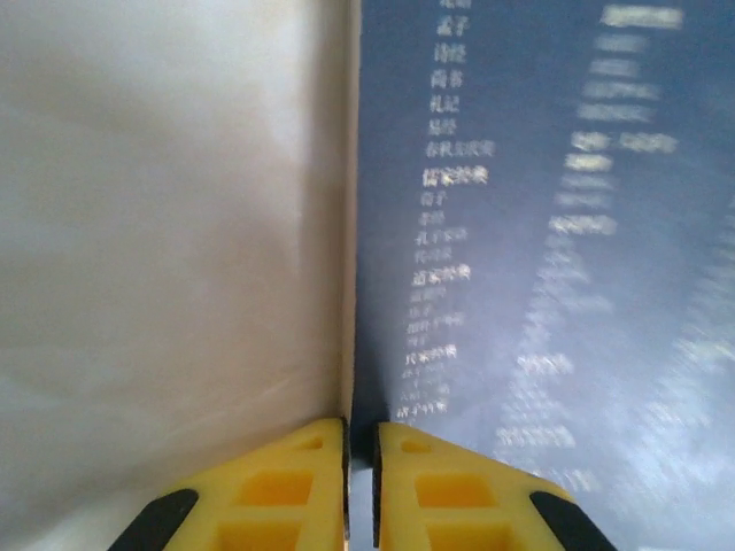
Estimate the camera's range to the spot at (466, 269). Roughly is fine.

9 cm

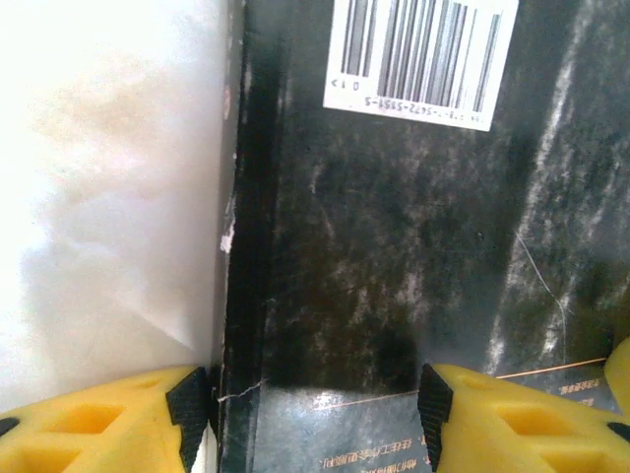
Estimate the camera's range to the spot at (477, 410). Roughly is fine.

7 cm

